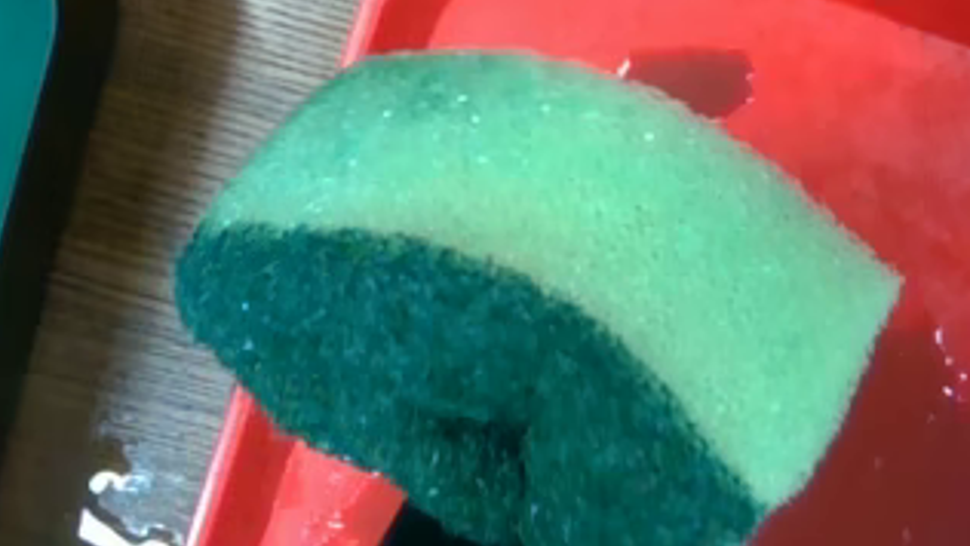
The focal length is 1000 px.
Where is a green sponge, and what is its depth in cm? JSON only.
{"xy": [520, 292], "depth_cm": 6.3}
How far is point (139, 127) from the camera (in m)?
0.21
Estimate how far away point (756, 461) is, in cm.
6.4
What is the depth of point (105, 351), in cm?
21.9
